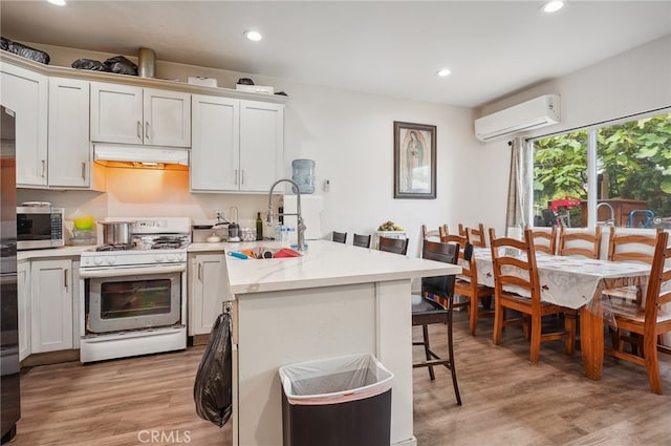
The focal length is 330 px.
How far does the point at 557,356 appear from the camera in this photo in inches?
104

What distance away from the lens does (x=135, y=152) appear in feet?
9.60

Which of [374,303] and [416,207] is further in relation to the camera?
[416,207]

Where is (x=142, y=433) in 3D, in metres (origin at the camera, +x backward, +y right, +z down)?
(-1.72, -1.02, 1.11)

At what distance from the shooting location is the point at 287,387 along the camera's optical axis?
3.78 feet

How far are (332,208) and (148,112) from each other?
2119mm

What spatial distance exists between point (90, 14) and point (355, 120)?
2.68 meters

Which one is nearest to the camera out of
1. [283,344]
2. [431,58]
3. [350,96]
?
[283,344]

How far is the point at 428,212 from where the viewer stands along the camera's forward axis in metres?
4.51

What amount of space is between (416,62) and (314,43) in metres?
1.09

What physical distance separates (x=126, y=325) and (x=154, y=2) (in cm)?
246

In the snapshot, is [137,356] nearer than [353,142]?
Yes

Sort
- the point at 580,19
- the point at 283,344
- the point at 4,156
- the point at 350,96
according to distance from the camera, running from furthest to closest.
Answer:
the point at 350,96 > the point at 580,19 > the point at 4,156 > the point at 283,344

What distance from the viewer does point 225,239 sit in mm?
3389

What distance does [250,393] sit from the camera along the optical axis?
1.26 m

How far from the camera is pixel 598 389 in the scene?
6.97ft

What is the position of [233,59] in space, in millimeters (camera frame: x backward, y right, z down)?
(-3260, -1019, -1631)

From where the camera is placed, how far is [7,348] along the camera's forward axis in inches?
65.2

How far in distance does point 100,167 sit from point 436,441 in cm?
344

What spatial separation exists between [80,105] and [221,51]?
1.30 metres

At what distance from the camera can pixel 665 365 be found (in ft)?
8.10

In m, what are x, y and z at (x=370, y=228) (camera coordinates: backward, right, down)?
(-4.18, 0.45, 0.07)

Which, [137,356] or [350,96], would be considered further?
[350,96]
